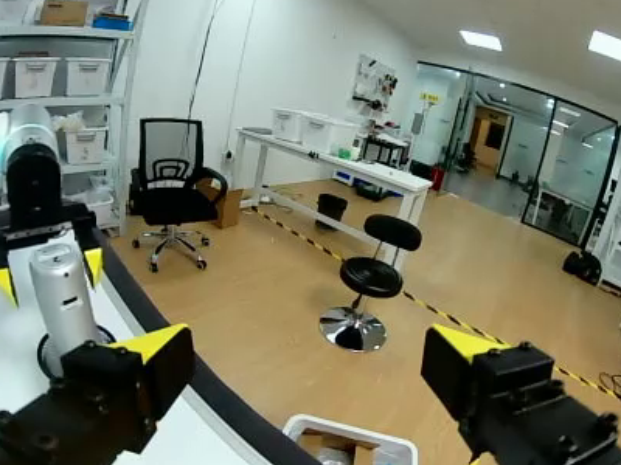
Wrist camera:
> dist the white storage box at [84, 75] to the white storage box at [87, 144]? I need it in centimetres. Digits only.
43.3
